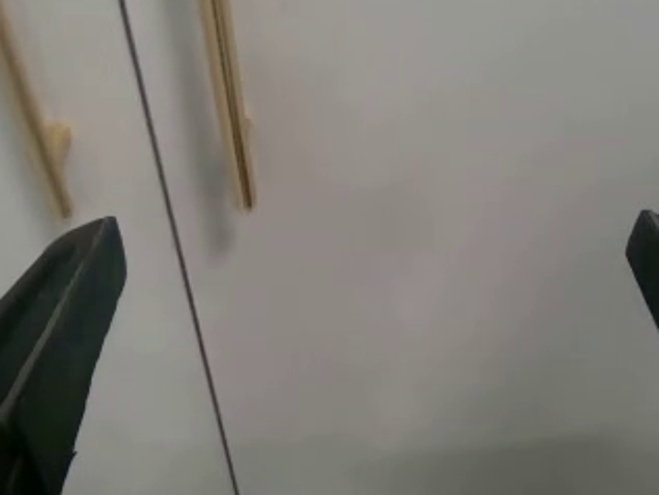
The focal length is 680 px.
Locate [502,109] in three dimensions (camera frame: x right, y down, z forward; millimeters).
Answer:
(76, -60, 297)

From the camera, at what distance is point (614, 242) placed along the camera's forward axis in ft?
1.166

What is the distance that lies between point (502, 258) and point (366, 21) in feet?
0.495

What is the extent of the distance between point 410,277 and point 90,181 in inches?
6.54

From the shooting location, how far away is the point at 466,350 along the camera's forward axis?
0.402 m

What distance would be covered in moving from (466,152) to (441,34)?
6.0cm

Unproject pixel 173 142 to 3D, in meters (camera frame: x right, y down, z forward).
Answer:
(-0.067, -0.045, 0.293)

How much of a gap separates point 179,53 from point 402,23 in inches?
3.46

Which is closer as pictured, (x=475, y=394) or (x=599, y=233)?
(x=599, y=233)

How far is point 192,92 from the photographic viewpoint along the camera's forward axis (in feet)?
0.916

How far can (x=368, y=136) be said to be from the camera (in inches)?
11.79

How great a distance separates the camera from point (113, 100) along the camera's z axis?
0.911ft

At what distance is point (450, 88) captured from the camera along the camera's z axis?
288 mm

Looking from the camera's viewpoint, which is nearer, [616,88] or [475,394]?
[616,88]

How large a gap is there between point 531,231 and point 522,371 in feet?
0.377

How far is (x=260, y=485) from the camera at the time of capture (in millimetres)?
482

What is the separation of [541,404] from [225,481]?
22.6 cm

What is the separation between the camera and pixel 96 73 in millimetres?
270

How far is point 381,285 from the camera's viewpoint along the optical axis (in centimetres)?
36.0

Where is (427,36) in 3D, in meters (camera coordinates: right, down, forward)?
(0.039, -0.084, 0.272)

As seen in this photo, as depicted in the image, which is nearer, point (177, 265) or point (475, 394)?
point (177, 265)
